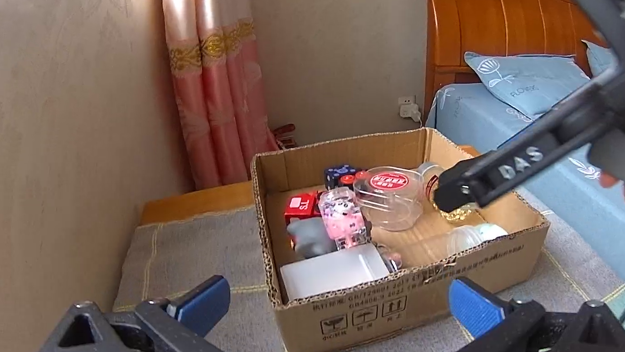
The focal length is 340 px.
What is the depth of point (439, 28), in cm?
118.4
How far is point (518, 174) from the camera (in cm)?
14.3
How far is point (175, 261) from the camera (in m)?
0.352
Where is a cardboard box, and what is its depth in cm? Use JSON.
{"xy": [408, 298], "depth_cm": 25.0}
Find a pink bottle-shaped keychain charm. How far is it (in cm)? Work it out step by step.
Pixel: (343, 218)
Edge pixels: (332, 189), (352, 246)
Apparent span = sqrt((352 - 332)^2 + (246 - 189)^2) = 60 px
Actual span: about 5.3 cm
Distance from the camera = focal length * actual span / apparent span = 340 * 5.3 / 60 = 30.0 cm
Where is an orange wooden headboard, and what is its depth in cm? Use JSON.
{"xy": [489, 3], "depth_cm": 118.1}
